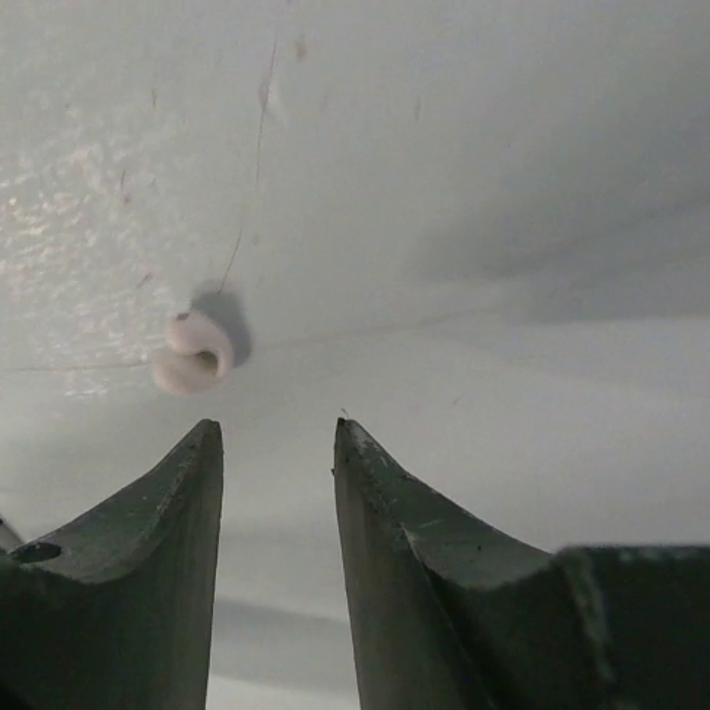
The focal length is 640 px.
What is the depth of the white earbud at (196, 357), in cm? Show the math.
Actual size ≈ 2.1 cm
Opposite edges: (166, 344), (230, 372)
Size in the image = √((230 - 166)² + (372 - 344)²) = 70 px
Depth = focal length · actual size / size in the image = 640 · 2.1 / 70 = 19.2 cm
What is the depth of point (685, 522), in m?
0.17
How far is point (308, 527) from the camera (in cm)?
24.2
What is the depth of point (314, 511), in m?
0.23
